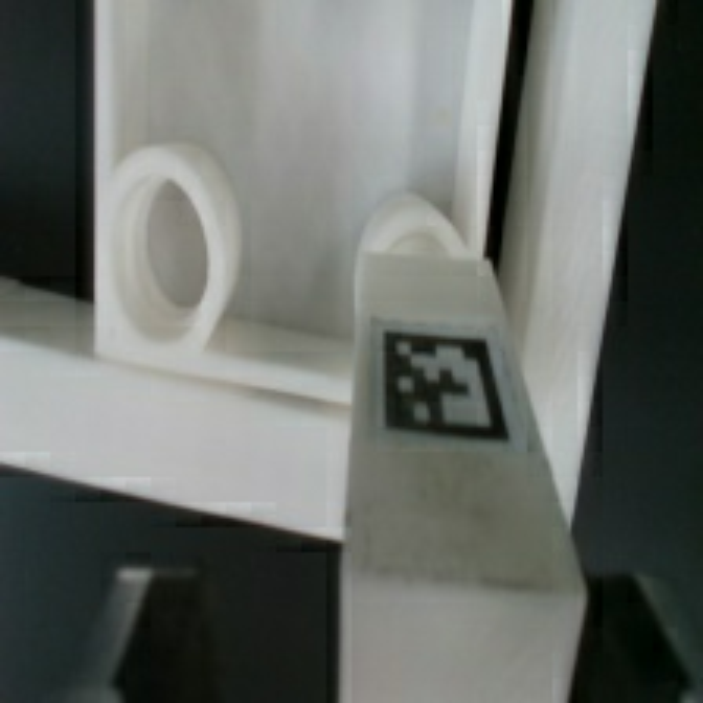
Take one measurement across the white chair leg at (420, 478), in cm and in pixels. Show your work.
Physical span ≈ 3.0 cm
Edge pixels: (349, 478), (550, 478)
Apparent span = 550 − 349 = 201 px
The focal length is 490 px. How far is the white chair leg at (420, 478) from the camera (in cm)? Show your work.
Distance = focal length × physical span / apparent span = 490 × 3.0 / 201 = 7.3 cm
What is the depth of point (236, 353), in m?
0.139
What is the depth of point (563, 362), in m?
0.137
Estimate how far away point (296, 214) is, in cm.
15.8
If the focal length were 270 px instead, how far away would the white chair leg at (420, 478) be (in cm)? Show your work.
Distance = focal length × physical span / apparent span = 270 × 3.0 / 201 = 4.0 cm
